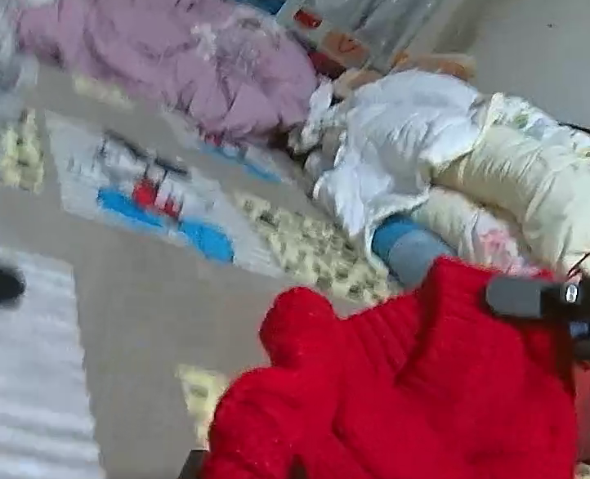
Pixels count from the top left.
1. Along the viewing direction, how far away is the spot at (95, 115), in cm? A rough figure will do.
about 99 cm
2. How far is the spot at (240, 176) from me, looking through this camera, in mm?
about 1138 mm
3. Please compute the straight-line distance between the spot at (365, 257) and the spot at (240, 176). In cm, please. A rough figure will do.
about 28 cm
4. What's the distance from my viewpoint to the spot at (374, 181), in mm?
about 1189 mm
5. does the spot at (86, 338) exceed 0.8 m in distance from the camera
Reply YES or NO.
NO
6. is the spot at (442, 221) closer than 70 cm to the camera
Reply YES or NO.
NO
